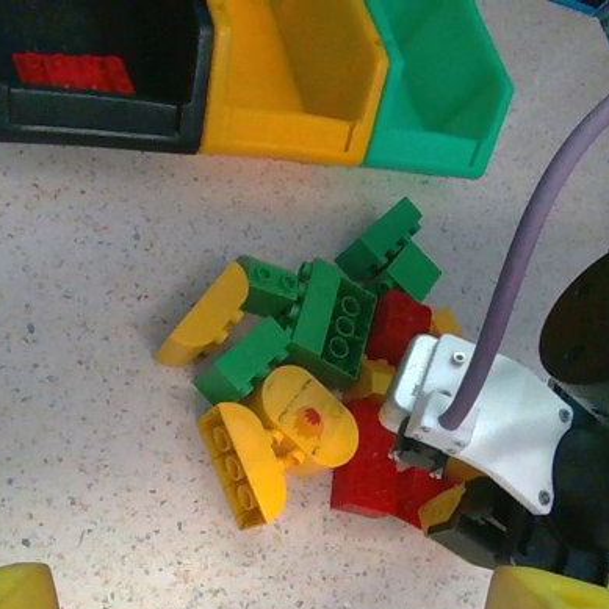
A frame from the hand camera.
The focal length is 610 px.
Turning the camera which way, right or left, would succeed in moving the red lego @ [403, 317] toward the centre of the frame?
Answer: Right
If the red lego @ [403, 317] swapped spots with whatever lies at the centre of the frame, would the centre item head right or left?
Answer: Right
